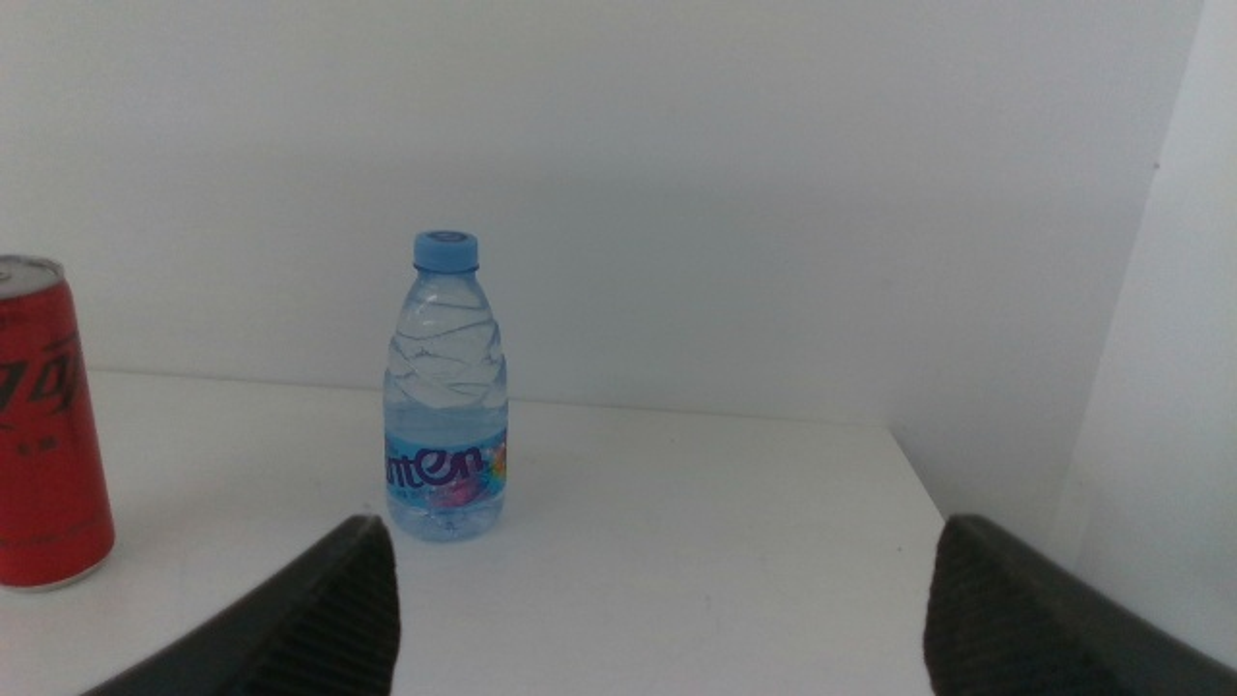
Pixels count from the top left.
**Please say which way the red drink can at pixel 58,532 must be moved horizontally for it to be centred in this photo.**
Right

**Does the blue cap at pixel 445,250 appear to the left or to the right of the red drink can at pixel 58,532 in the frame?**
Right

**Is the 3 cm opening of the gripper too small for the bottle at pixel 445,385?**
Yes

